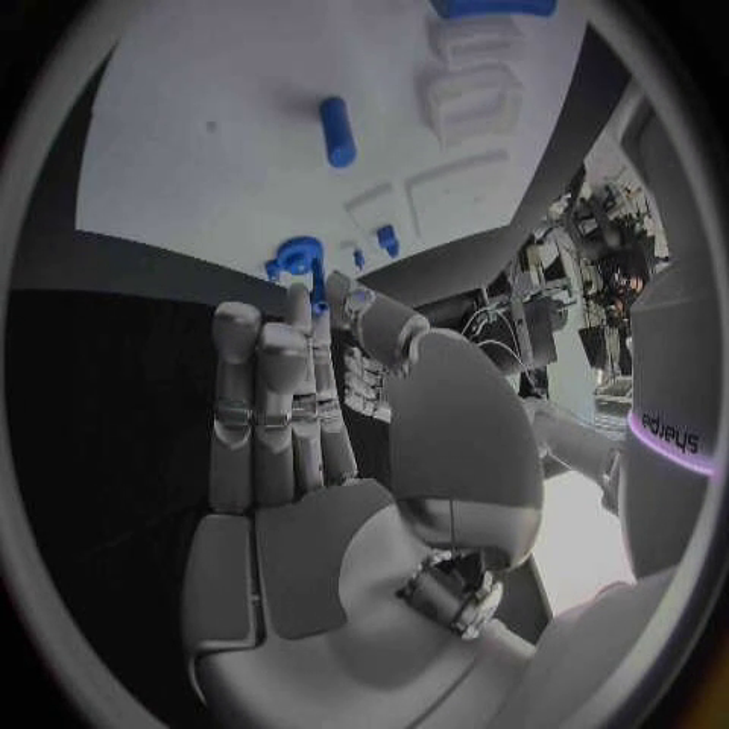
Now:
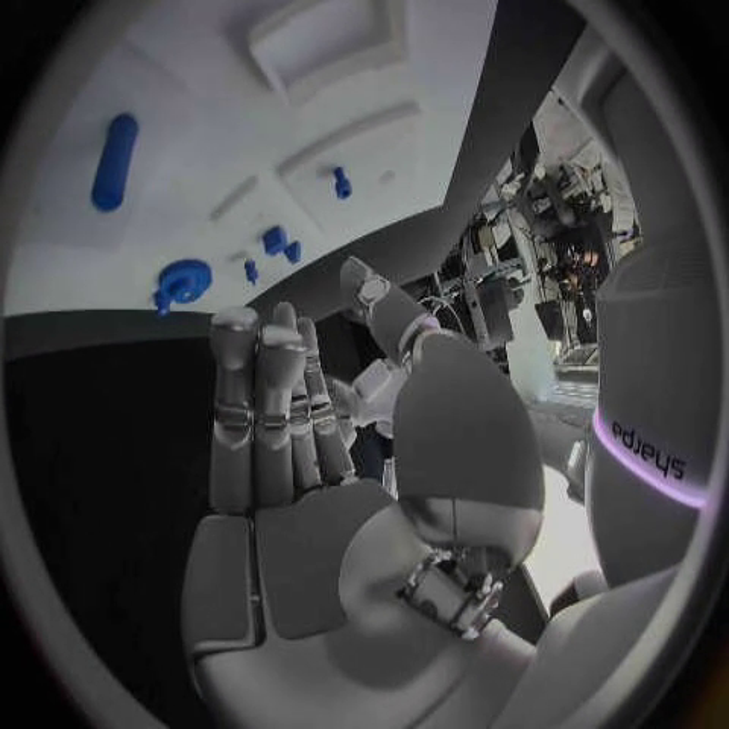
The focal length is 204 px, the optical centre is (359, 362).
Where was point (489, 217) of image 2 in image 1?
[537, 236]
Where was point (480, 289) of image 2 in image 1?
[527, 307]
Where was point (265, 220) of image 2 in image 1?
[382, 219]
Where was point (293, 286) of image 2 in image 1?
[374, 281]
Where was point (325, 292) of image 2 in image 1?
[395, 292]
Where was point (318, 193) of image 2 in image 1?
[427, 205]
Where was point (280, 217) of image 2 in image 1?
[393, 219]
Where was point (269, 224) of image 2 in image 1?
[384, 222]
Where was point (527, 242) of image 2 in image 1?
[574, 263]
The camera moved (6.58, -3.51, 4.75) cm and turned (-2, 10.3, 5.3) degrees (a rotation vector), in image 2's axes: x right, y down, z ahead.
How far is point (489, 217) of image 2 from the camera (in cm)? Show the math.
Same point in image 1: (537, 236)
Lens distortion: too large to triangulate
Depth by eye ≈ 107.3 cm
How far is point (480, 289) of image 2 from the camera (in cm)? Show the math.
Same point in image 1: (527, 307)
Lens distortion: too large to triangulate
Depth by eye ≈ 122.2 cm
